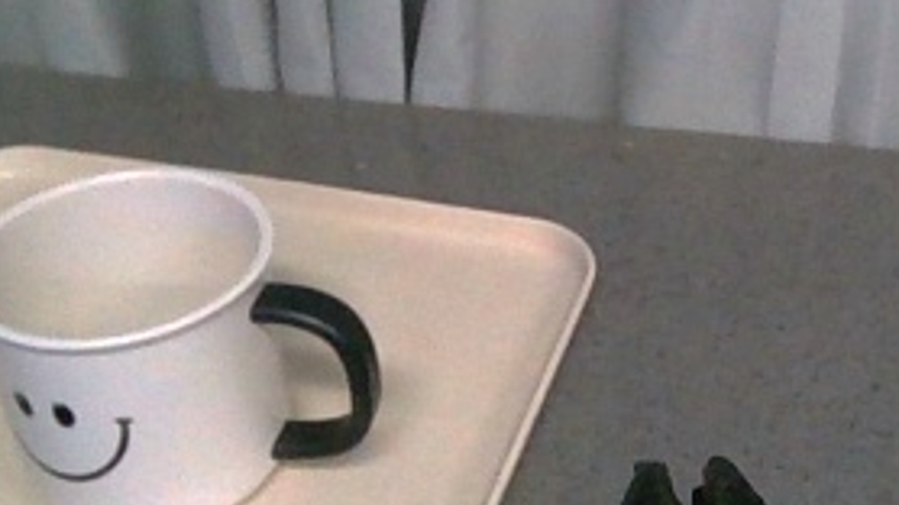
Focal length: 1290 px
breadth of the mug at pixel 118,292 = 88mm
